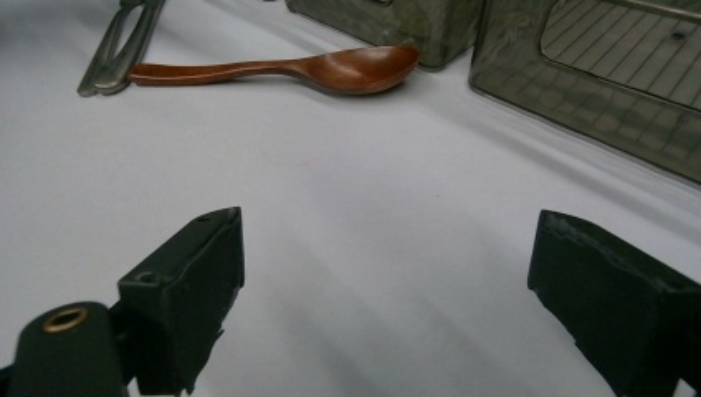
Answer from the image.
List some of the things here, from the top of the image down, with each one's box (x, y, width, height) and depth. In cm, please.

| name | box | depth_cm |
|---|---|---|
| transparent gray plastic container | [470, 0, 231, 182] | 20.3 |
| metal peeler | [78, 0, 87, 98] | 23.0 |
| brown wooden spoon | [131, 46, 289, 48] | 19.8 |

